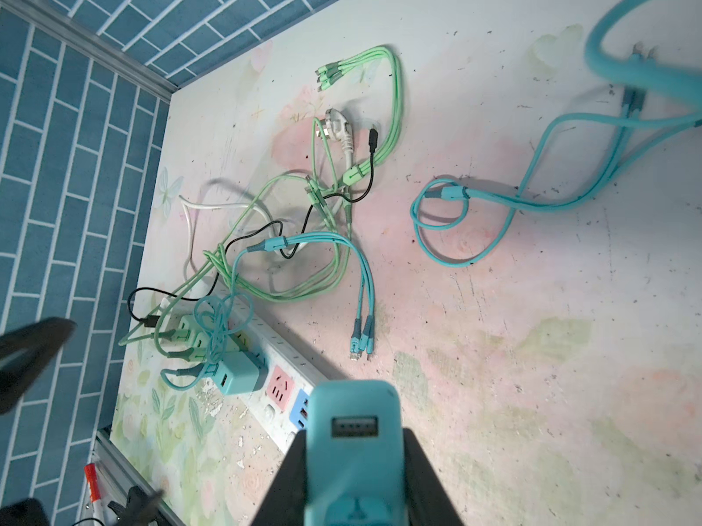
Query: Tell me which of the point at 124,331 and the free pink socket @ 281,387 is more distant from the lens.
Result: The point at 124,331.
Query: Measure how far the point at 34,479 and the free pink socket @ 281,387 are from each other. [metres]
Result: 0.639 m.
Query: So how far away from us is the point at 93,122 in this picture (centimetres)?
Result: 61.7 cm.
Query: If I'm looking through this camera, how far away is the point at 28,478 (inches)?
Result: 21.5 in.
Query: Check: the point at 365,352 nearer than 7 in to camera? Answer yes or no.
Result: No.
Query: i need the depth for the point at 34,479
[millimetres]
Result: 551 mm.
